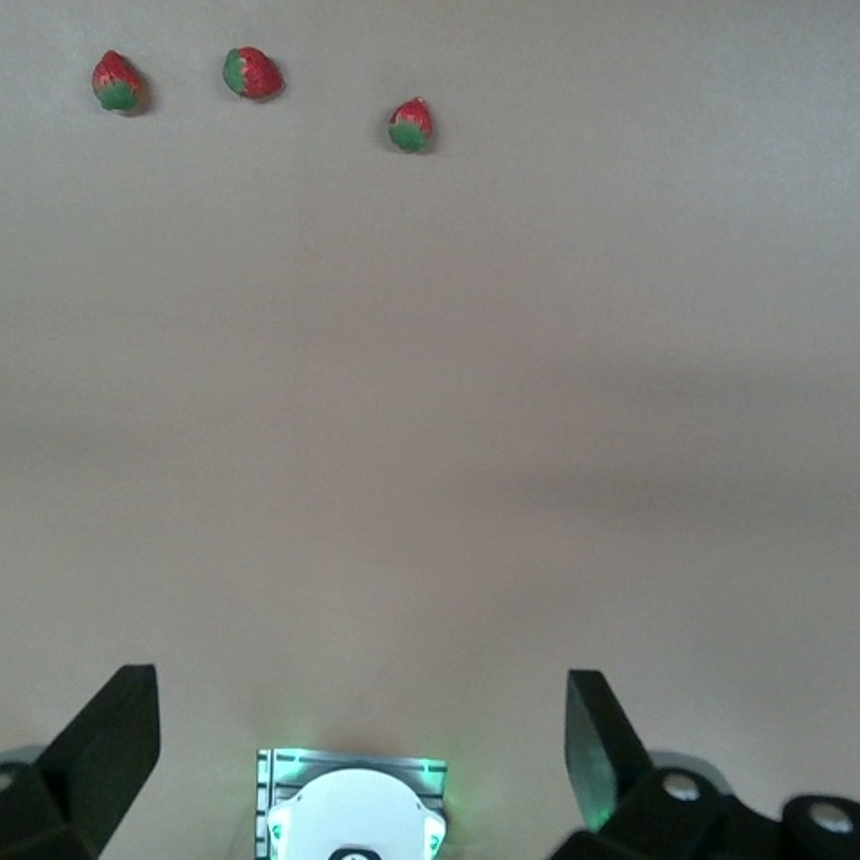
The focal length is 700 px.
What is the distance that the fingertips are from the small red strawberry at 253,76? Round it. The gap from the gripper tips to the small red strawberry at 253,76 is around 0.45 metres.
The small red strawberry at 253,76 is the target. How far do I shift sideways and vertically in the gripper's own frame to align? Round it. In the gripper's own frame, pointing the fingers straight at the small red strawberry at 253,76 calls for a shift of 0.10 metres left and 0.27 metres up.
